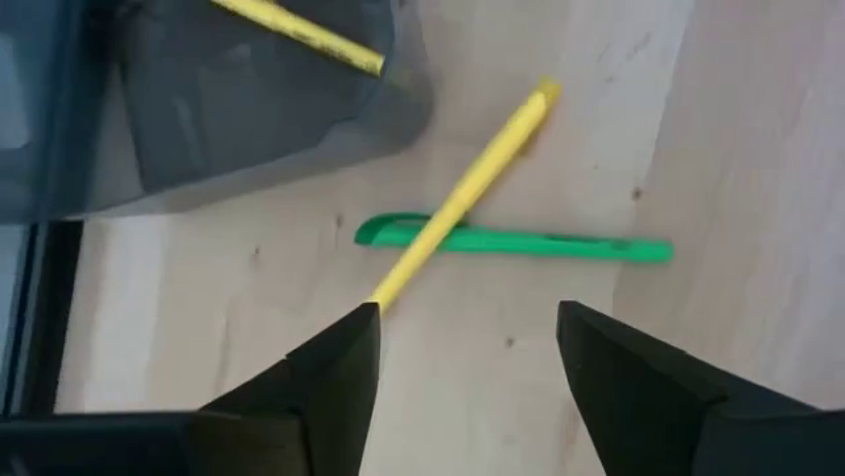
Prompt: After a quarter turn to the right, which edge would the green marker @ (555, 243) be closer to, the top or bottom?
Response: Bottom

Prompt: Would it be wrong to say the green marker @ (555, 243) is in the right half of the picture?
Response: No

